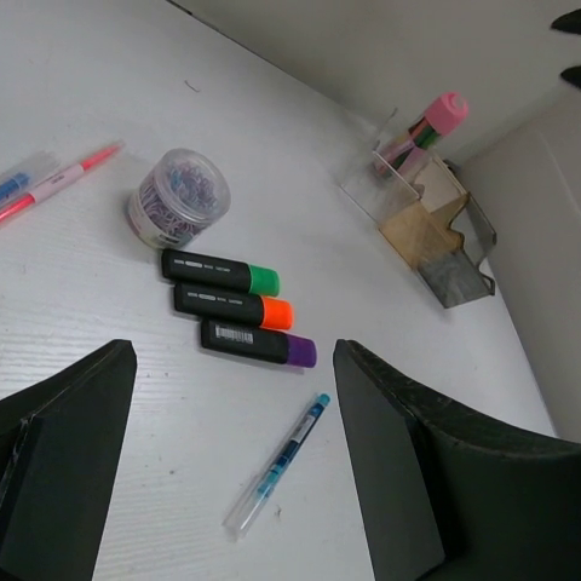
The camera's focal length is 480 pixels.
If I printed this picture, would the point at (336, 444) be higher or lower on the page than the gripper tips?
lower
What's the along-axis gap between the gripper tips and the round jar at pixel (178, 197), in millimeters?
177 mm
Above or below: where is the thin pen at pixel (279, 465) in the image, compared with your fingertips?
below
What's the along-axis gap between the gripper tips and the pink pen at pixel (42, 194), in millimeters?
164 mm
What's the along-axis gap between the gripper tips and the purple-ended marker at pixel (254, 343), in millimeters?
119 mm
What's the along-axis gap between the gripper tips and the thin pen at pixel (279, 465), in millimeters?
38 mm
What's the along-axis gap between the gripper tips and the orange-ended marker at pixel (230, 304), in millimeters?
142 mm
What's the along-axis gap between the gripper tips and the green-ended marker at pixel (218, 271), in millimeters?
164 mm
